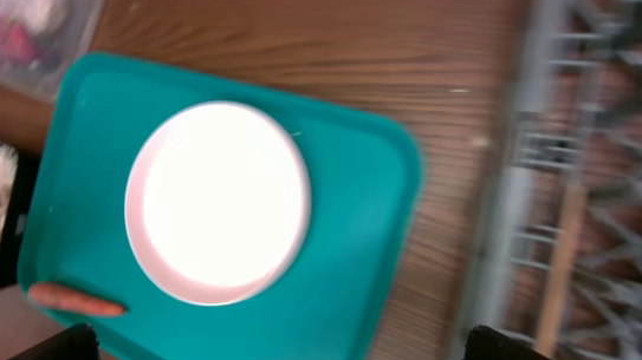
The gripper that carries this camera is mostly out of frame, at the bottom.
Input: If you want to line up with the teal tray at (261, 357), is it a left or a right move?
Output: left
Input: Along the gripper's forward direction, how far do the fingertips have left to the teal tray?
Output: 19.5 centimeters from the fingertips.
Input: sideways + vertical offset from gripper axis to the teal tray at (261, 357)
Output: Move the gripper 1.9 centimeters left and 20.2 centimeters down.
